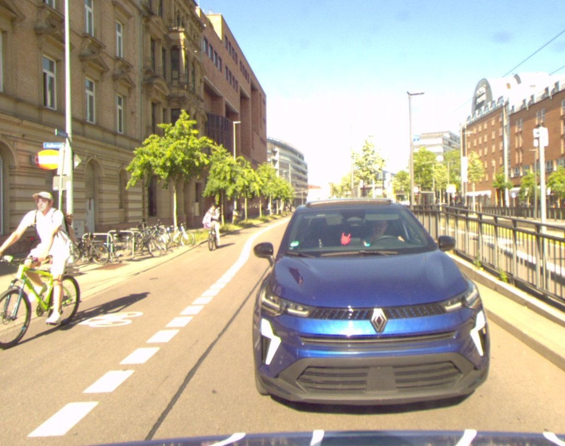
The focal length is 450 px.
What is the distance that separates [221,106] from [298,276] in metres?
45.1

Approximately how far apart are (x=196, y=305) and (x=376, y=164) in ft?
73.1

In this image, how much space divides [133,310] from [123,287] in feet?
9.04

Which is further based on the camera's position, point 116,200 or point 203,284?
point 116,200

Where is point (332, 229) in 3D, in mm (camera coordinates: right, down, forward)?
(561, 62, 4678)

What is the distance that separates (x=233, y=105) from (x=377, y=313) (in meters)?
50.1

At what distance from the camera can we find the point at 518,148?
75.8m

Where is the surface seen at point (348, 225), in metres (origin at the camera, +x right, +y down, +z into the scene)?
(0.69, 0.03, 4.50)

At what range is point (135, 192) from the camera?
25.1m

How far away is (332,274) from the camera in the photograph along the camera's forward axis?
3802 mm

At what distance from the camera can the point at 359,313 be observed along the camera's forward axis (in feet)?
9.87

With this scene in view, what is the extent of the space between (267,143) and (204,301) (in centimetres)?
7303

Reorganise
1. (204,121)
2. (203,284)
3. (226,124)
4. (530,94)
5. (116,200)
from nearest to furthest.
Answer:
1. (203,284)
2. (116,200)
3. (204,121)
4. (226,124)
5. (530,94)

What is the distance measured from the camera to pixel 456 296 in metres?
3.24

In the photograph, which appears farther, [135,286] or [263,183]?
[263,183]

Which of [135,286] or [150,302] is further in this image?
[135,286]

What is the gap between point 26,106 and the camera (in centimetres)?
1635

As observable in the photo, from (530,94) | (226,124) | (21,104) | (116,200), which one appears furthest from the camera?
(530,94)

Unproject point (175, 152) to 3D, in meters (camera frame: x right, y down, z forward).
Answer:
(-4.92, -3.39, 21.78)

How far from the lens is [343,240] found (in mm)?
5961

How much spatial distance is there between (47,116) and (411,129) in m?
13.4

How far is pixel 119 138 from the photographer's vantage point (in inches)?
915

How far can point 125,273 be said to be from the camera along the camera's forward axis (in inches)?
481
